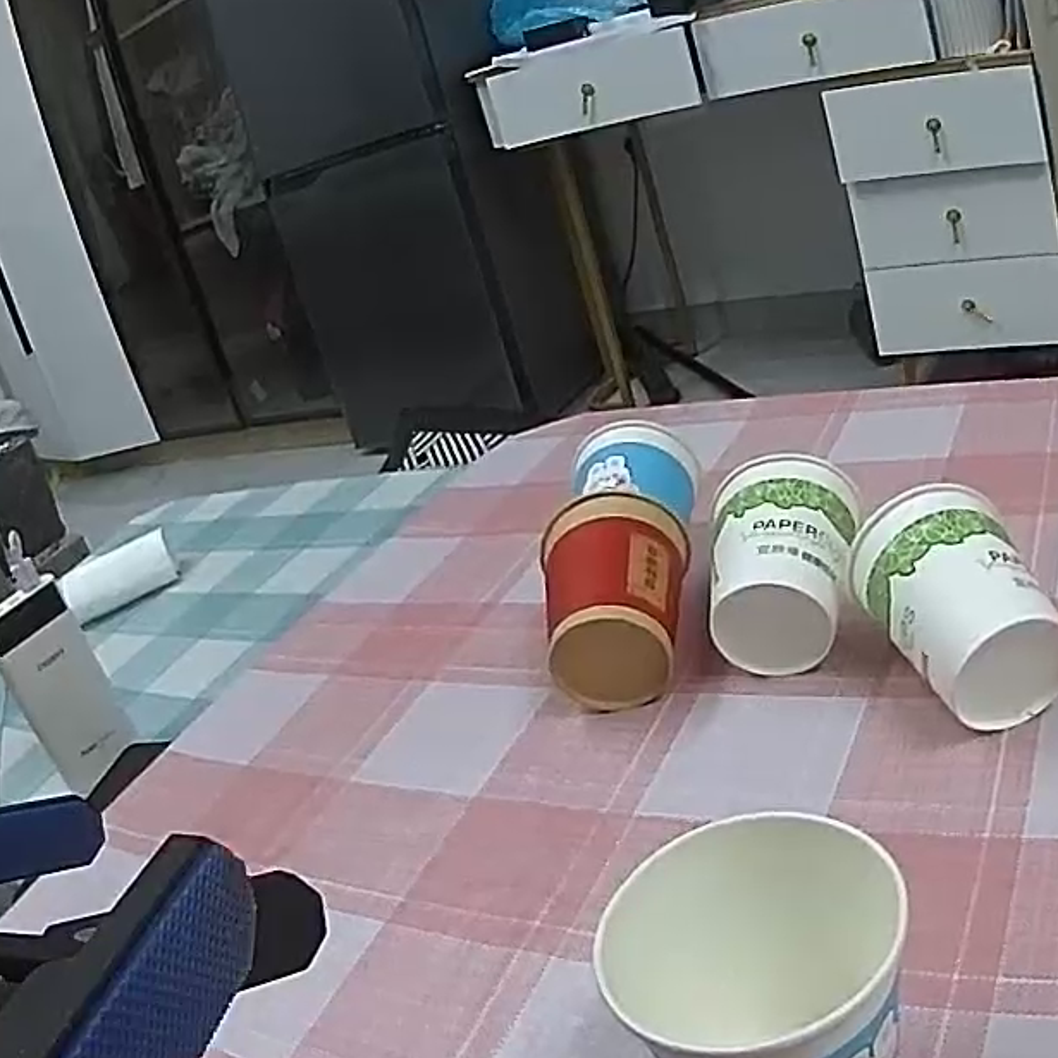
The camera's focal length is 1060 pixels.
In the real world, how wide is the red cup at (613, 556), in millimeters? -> ~60 millimeters
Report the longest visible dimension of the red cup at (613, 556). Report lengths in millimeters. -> ~102 millimeters
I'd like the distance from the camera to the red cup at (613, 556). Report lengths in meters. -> ~0.478 meters
